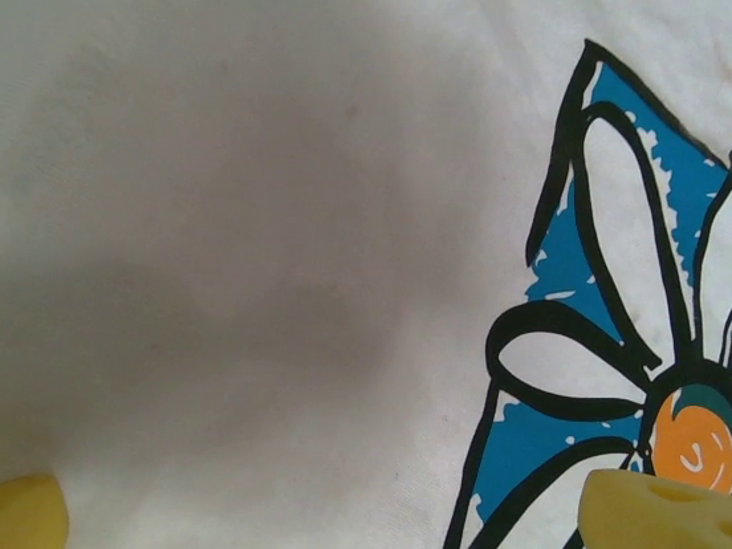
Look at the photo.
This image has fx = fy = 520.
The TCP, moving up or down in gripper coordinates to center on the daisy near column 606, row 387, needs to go 2.0 cm down.
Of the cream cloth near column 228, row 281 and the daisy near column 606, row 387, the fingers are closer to the cream cloth.
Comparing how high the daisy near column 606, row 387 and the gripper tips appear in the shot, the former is higher.
